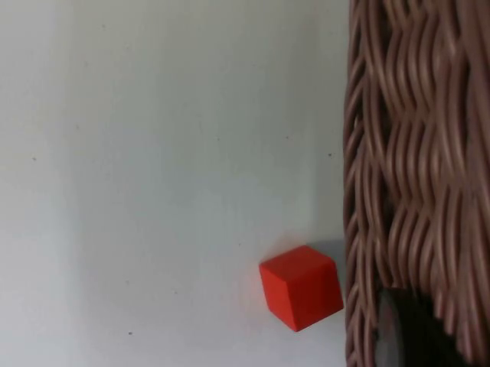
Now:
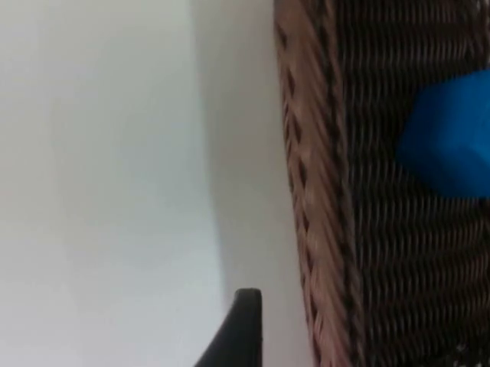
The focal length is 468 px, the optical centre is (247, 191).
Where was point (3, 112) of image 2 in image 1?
out of view
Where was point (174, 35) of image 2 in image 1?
out of view
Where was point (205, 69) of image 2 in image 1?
out of view
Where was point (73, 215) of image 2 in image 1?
out of view
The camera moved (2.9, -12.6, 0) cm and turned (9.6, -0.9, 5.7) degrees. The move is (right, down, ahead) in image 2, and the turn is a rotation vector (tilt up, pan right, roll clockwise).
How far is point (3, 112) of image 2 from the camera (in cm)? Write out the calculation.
In image 1: out of view, so can't triangulate
Estimated depth: about 20.6 cm
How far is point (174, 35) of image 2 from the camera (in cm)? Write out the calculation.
In image 1: out of view, so can't triangulate
Estimated depth: about 23.9 cm
